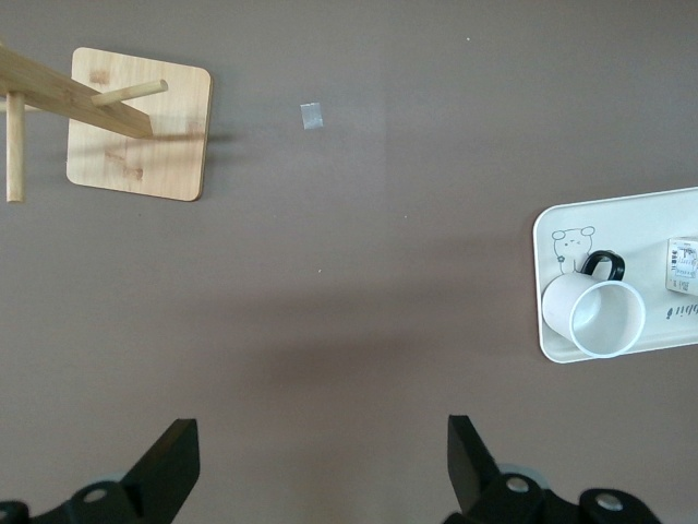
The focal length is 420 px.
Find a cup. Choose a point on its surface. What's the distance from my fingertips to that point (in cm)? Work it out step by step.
Where the fingertips would meet: pixel (325, 426), depth ≈ 16.4 cm
Cup: pixel (600, 316), depth ≈ 57.6 cm
Ahead = object depth − fingertip depth = 57.6 − 16.4 = 41.2 cm
Right of the fingertips ≈ 35.1 cm
Down from the fingertips ≈ 0.5 cm
Straight-line distance = √(ahead² + right² + down²) = √(41.2² + 35.1² + 0.5²) = 54.1 cm
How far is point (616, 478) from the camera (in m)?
0.624
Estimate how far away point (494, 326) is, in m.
0.579
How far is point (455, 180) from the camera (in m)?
0.547
